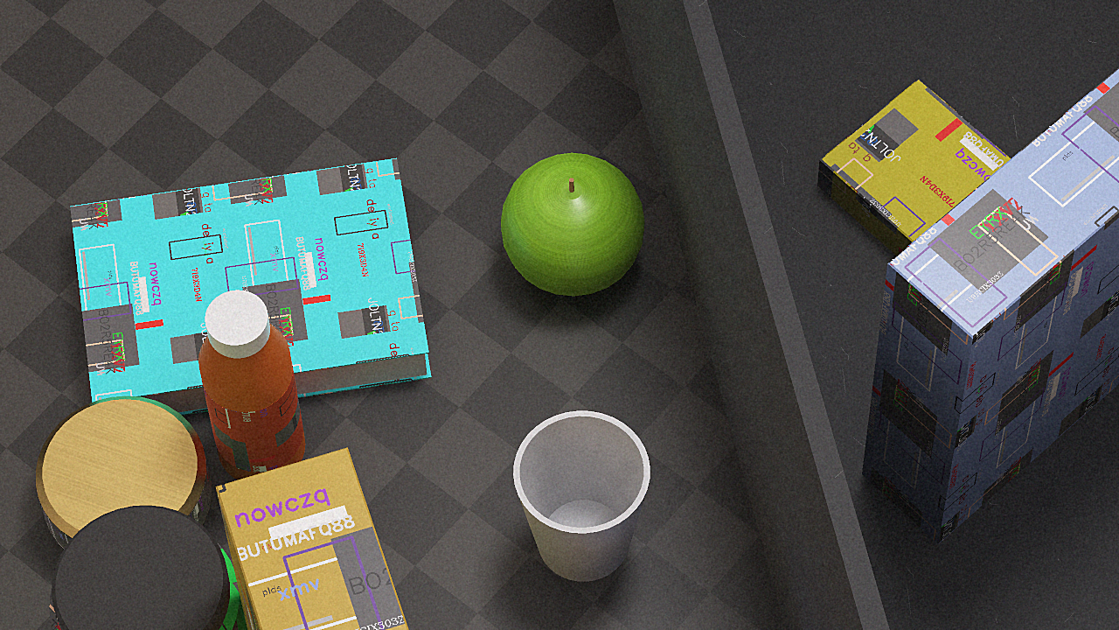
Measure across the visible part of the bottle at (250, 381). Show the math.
Actual size: about 4.4 cm
Endpoints: (204, 391), (293, 372)
Size in pixels = sqrt((293 - 204)^2 + (391 - 372)^2) = 91 px
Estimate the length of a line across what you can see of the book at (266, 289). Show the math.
Actual size: about 17.1 cm
Endpoints: (83, 317), (414, 268)
Size in pixels = sqrt((414 - 83)^2 + (317 - 268)^2) = 335 px
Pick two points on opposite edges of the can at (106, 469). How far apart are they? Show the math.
Actual size: about 8.4 cm
Endpoints: (36, 482), (204, 452)
Size in pixels = sqrt((204 - 36)^2 + (482 - 452)^2) = 171 px
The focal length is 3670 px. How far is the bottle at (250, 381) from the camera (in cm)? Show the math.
Depth = focal length * actual size / size in pixels = 3670 * 4.4 / 91 = 177.5 cm
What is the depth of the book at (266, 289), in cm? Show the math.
Depth = focal length * actual size / size in pixels = 3670 * 17.1 / 335 = 187.3 cm
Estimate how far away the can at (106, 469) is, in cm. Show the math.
Depth = focal length * actual size / size in pixels = 3670 * 8.4 / 171 = 180.3 cm
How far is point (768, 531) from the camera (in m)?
1.804
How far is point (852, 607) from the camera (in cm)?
158.6
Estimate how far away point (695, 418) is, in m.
1.868
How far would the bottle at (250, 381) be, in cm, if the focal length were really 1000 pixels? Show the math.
Depth = focal length * actual size / size in pixels = 1000 * 4.4 / 91 = 48.4 cm
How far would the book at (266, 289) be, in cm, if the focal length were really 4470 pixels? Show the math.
Depth = focal length * actual size / size in pixels = 4470 * 17.1 / 335 = 228.2 cm
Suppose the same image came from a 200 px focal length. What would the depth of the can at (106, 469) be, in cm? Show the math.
Depth = focal length * actual size / size in pixels = 200 * 8.4 / 171 = 9.8 cm
